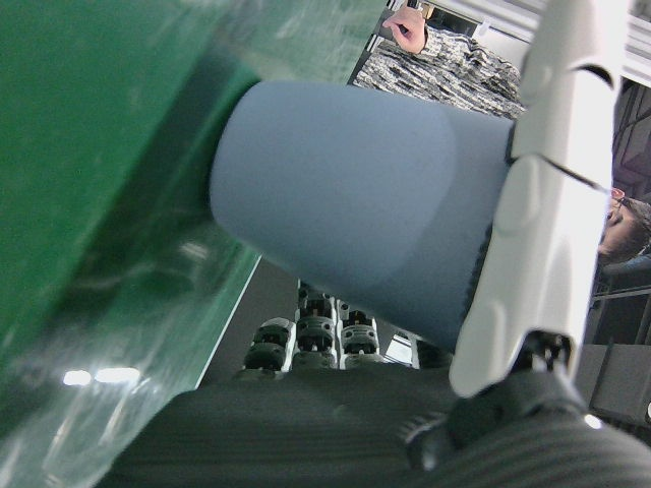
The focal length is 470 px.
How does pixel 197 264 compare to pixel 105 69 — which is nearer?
pixel 105 69

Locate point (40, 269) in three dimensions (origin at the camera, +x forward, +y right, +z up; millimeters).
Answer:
(80, -49, -4)

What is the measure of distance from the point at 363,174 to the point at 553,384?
6.0 cm

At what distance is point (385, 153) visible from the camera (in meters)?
0.108

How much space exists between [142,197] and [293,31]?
2.75 inches

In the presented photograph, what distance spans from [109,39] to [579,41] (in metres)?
0.074

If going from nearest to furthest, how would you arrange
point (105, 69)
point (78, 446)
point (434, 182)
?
point (105, 69) < point (434, 182) < point (78, 446)

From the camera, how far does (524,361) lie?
7.1 centimetres

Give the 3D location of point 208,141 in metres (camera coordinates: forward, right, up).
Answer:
(0.118, -0.030, 0.026)

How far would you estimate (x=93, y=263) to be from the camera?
96 mm

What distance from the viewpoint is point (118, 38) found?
2.66 inches

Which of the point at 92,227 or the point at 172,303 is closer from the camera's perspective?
the point at 92,227

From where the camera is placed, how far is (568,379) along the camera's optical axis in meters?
0.069

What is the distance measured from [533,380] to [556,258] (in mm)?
19

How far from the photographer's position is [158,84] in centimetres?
8.3

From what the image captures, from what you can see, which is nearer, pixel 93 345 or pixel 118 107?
pixel 118 107

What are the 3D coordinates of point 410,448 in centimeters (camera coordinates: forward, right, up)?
(7.3, 1.3, -3.1)

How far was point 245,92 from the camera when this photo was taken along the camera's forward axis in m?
0.125

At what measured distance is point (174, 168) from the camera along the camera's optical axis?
10.7 centimetres

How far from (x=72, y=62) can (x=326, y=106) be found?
0.063 metres

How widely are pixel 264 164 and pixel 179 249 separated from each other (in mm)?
42

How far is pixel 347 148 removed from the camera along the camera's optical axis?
0.363 feet

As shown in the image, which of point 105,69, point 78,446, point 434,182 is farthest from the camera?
point 78,446
